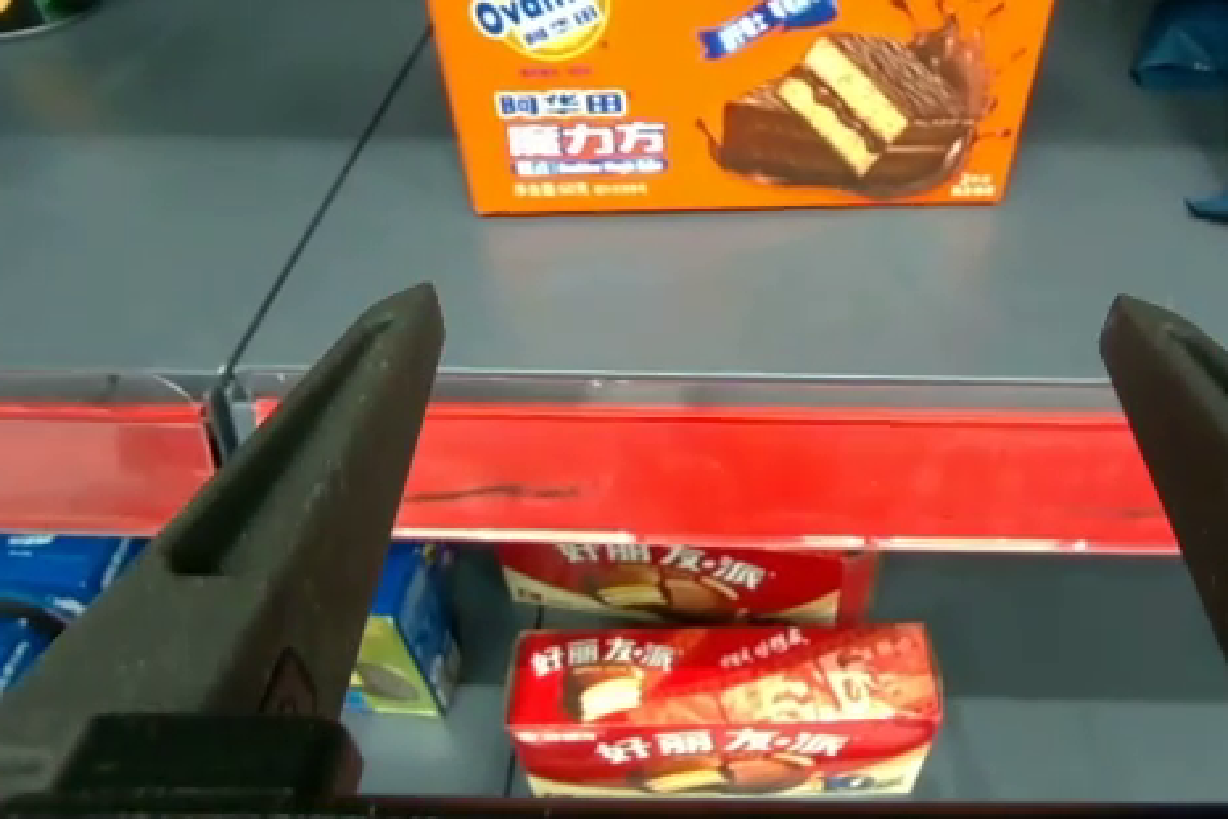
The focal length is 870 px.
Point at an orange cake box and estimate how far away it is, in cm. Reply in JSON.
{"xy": [740, 38], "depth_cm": 24.4}
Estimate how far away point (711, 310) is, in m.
0.246
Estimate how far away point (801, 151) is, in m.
0.266
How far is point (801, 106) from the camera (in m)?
0.257
